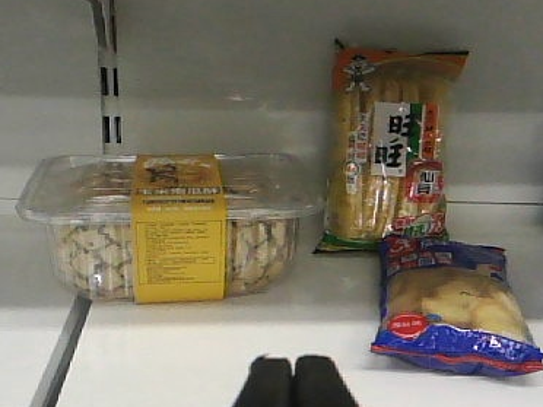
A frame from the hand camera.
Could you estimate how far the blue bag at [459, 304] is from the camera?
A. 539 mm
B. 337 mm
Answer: A. 539 mm
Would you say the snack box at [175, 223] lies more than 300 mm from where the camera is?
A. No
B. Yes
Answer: B. Yes
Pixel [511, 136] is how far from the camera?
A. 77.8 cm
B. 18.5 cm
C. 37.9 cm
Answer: A. 77.8 cm
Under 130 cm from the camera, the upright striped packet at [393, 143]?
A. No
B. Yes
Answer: B. Yes
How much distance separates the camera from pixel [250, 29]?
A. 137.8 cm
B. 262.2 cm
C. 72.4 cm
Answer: C. 72.4 cm
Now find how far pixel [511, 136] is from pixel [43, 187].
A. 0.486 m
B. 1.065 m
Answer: A. 0.486 m
